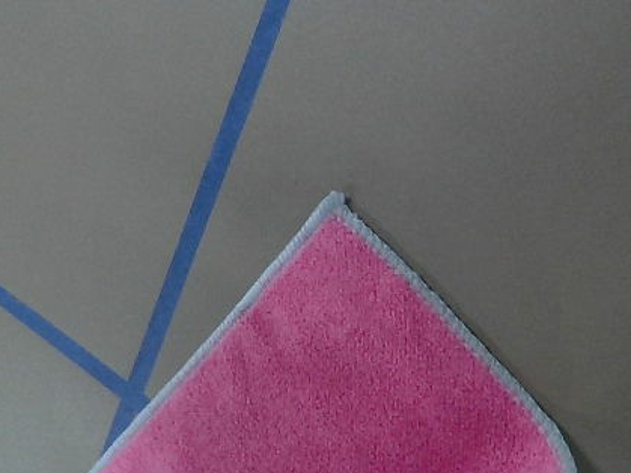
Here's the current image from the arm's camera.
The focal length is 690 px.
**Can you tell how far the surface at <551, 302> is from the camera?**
Depth: 23.9 centimeters.

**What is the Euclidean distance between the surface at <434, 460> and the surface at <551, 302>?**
Roughly 7.6 centimeters.

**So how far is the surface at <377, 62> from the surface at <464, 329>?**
It comes to 10.3 centimeters.

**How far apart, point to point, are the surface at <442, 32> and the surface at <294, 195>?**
Roughly 8.5 centimeters in a straight line.

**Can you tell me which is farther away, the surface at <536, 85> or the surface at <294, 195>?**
The surface at <294, 195> is further.

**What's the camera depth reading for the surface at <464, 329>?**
Its depth is about 25.2 centimeters.

